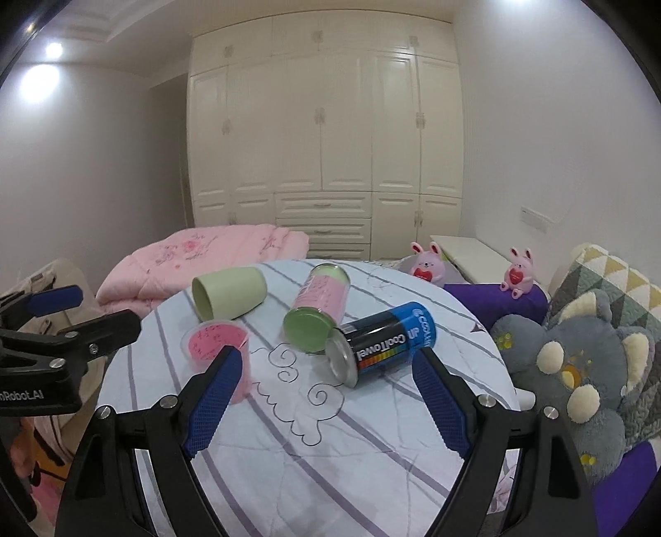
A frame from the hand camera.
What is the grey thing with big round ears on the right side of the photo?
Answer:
It is a grey stuffed toy that looks like an elephant.
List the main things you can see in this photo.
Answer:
Cans, cups, a round table, plush toys, cushions, a pink bed, white cabinets and gripper jaws
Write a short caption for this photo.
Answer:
Gripper jaws reach over a round table holding cups and cans in a bedroom.
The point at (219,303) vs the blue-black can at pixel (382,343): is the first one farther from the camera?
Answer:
Yes
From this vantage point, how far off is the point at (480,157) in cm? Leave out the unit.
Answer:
144.7
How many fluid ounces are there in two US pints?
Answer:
Two US pints contain 32 US fluid ounces.
